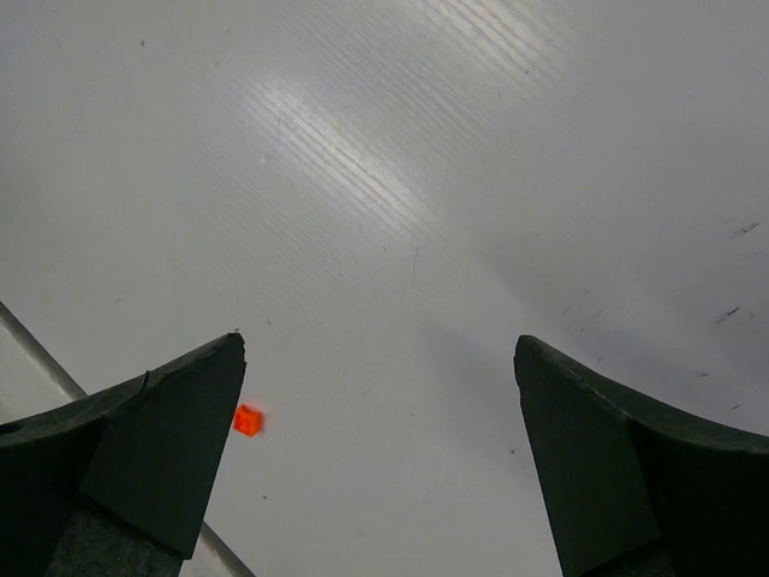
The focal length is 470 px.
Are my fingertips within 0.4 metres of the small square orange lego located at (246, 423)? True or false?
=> true
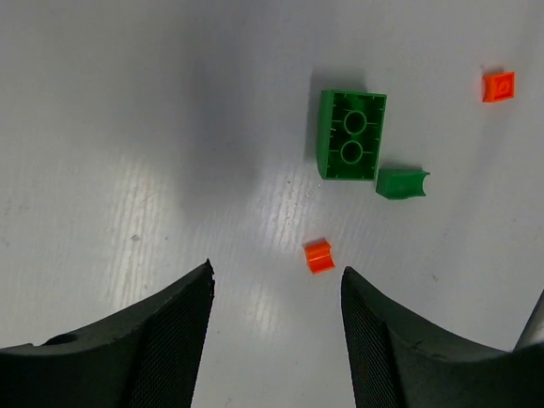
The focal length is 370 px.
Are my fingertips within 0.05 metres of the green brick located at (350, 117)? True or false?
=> false
